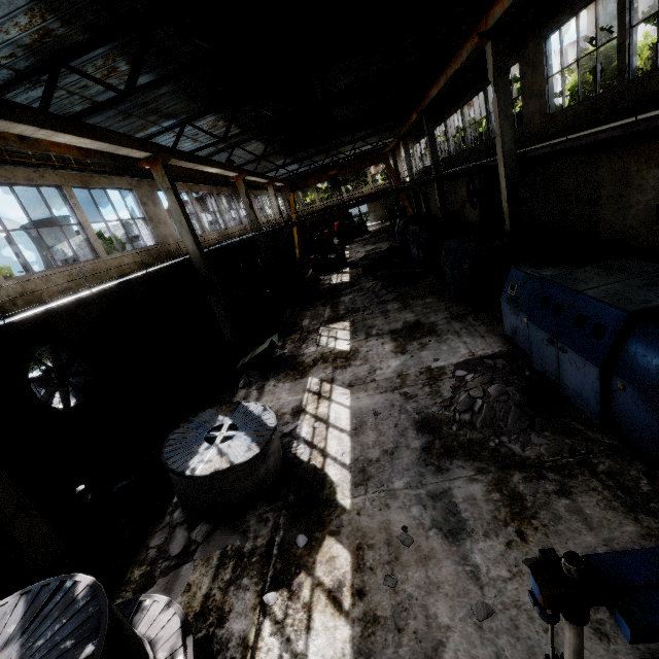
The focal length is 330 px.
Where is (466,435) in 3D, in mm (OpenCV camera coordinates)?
(2404, 1846, 5762)

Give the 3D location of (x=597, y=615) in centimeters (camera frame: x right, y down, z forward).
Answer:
(259, 276, 319)

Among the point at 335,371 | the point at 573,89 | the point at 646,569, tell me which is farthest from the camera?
the point at 573,89

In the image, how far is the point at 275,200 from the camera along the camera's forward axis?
30422mm

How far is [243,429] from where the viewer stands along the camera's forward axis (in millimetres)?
6211

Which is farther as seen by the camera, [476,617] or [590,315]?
[590,315]

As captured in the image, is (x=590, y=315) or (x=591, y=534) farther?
(x=590, y=315)

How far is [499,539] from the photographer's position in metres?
4.07

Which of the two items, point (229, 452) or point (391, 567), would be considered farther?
point (229, 452)

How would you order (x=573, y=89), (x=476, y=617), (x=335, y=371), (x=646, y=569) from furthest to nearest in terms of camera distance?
(x=573, y=89) > (x=335, y=371) > (x=476, y=617) > (x=646, y=569)

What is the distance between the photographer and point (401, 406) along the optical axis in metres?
7.05

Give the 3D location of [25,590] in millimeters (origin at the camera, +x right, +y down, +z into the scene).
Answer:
(-2963, 2542, 3209)

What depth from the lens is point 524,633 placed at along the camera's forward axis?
10.6ft

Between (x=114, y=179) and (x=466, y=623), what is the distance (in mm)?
17939

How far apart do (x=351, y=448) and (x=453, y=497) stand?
6.82 feet

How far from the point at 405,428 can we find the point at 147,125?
52.2 feet

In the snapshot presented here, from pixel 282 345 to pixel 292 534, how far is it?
26.7 feet

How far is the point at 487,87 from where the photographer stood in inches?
699

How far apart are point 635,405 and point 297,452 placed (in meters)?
5.45

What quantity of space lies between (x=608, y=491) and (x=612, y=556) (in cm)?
263

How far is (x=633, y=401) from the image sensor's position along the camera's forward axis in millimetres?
4375

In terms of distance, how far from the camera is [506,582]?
3.64 meters

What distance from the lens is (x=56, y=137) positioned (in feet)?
27.2
